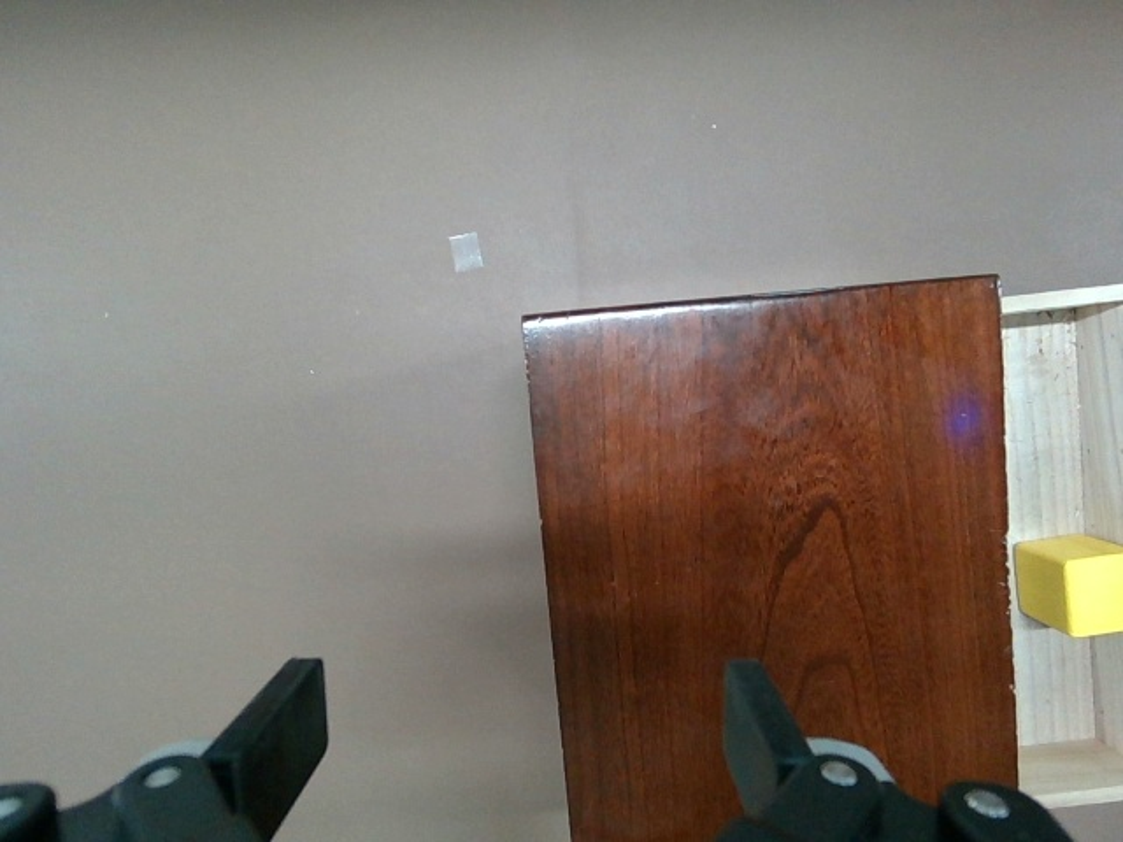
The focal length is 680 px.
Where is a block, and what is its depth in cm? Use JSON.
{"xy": [1071, 586], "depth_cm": 42.0}
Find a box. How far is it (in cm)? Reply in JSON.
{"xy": [772, 562], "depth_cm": 37.3}
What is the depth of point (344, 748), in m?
0.60
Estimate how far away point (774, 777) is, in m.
0.11
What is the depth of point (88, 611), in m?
0.59
